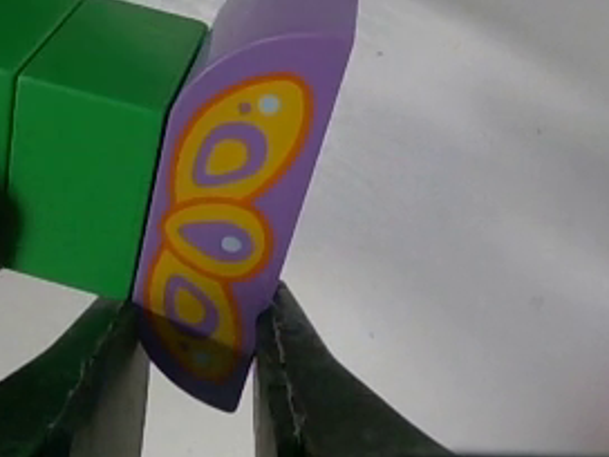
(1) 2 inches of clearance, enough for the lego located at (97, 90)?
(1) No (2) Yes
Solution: 2
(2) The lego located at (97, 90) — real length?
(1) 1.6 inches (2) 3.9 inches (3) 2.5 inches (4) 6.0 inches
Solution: 1
